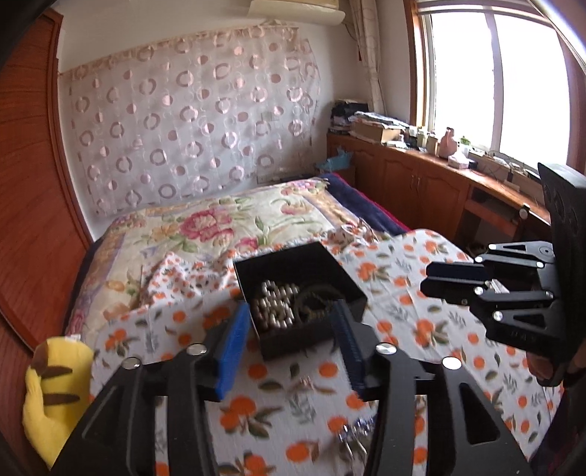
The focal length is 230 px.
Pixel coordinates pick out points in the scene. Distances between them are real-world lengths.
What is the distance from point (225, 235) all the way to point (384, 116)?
71.90 inches

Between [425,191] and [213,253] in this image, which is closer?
[213,253]

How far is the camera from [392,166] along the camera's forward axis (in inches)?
60.02

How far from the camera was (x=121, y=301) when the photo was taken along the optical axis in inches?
22.71

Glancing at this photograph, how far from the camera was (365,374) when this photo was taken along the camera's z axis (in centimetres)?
6.3

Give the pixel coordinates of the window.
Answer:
[493, 81]

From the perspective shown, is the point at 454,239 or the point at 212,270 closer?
the point at 212,270

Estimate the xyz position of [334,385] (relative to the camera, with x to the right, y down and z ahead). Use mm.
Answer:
(44, 156, 205)

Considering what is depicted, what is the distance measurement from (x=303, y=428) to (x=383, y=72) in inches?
96.69

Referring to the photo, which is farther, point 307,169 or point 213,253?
point 307,169

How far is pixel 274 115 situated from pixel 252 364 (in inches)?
80.55

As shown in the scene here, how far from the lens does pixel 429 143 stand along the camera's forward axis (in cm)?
142.1

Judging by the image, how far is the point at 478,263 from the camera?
0.468 feet

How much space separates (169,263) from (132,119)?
4.904 feet

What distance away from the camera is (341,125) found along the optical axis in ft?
6.510

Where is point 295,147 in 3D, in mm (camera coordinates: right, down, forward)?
(20, -862, 2057)

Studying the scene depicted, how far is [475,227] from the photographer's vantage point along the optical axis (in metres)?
1.263

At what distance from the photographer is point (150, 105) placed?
136.2 cm
